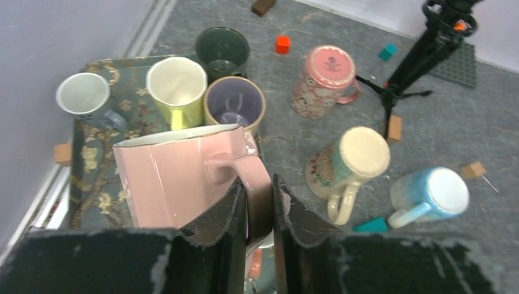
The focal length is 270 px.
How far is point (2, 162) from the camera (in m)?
0.367
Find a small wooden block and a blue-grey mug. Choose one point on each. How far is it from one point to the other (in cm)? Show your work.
Small wooden block: at (62, 149), depth ≈ 42.2 cm
Blue-grey mug: at (428, 193), depth ≈ 40.8 cm
Difference in the image plane ≈ 58.4 cm
Depth difference = 42.2 - 40.8 = 1.4 cm
Straight-line distance = √(difference in the image plane² + depth difference²) = √(58.4² + 1.4²) = 58.4 cm
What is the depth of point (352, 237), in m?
0.034
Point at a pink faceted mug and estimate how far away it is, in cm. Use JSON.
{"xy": [328, 73], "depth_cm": 42.3}
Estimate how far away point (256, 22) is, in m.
0.585
